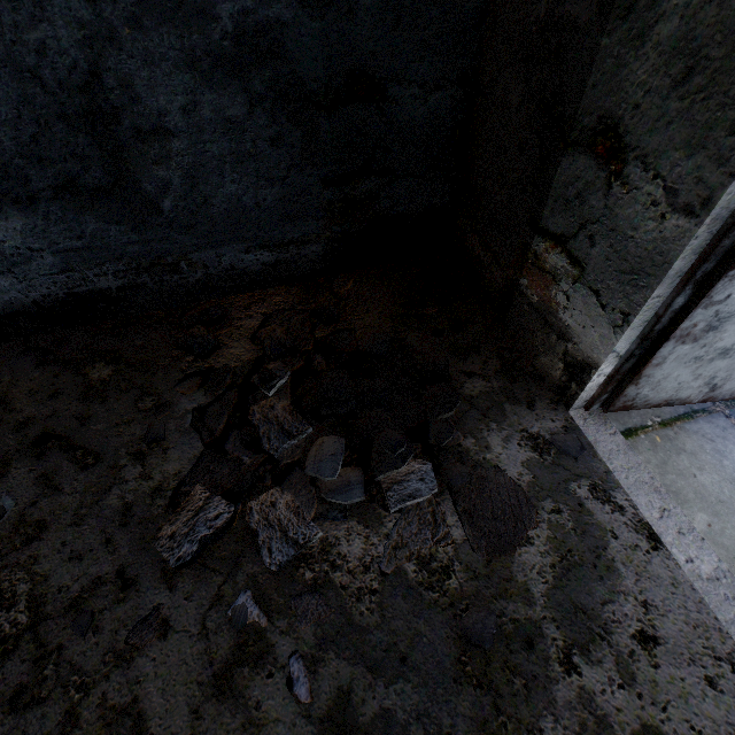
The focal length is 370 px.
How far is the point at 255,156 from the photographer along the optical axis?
2.38 metres

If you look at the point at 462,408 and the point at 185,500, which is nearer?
the point at 185,500

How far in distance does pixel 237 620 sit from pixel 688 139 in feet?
8.58

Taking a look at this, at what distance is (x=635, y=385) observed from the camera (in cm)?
204

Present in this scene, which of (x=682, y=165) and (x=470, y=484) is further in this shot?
(x=470, y=484)

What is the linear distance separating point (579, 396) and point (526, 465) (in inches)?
20.4

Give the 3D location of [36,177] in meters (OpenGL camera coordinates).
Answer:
(-1.95, 1.12, -2.16)

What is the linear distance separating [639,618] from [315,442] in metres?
1.70

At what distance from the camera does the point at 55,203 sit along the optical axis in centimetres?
229

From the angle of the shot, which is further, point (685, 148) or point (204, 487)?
point (204, 487)

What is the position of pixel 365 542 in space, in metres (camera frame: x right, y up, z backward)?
(-0.01, -0.89, -1.86)

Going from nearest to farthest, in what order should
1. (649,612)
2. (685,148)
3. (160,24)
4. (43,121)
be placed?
(685,148) < (649,612) < (160,24) < (43,121)

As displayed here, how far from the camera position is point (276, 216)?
8.89ft

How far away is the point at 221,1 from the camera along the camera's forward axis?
183 cm

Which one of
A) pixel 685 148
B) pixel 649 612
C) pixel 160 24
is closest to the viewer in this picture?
pixel 685 148

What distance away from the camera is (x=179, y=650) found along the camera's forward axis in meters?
1.62

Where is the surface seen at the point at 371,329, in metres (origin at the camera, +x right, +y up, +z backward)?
(0.03, 0.29, -2.80)

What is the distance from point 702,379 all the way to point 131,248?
12.1ft

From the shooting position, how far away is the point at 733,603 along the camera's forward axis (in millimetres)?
1634

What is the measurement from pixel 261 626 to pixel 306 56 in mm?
2954

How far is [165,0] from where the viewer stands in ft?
5.83

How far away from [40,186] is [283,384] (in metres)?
1.85

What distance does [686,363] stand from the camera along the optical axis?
191cm
